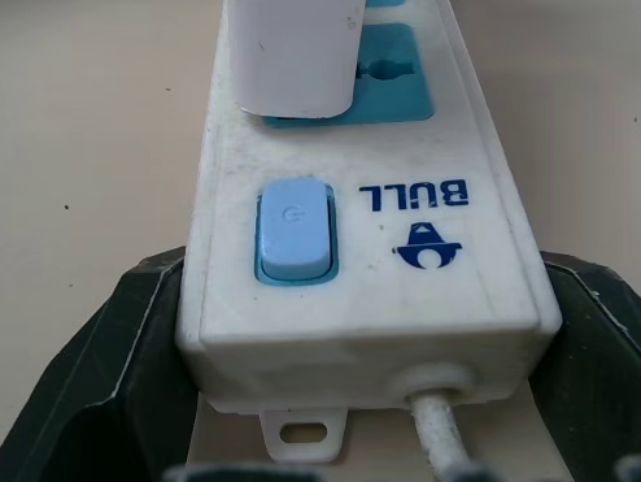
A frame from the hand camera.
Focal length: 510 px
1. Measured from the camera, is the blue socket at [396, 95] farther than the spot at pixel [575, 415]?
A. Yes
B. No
A.
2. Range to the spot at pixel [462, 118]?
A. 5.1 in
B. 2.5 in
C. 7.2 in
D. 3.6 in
D.
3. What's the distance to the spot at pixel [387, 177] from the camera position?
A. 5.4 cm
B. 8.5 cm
B.
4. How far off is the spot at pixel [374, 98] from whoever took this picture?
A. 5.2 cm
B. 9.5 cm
B.
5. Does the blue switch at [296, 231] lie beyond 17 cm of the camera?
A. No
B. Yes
A.
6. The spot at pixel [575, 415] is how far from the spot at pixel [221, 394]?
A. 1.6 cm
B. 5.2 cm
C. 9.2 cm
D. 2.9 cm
B.
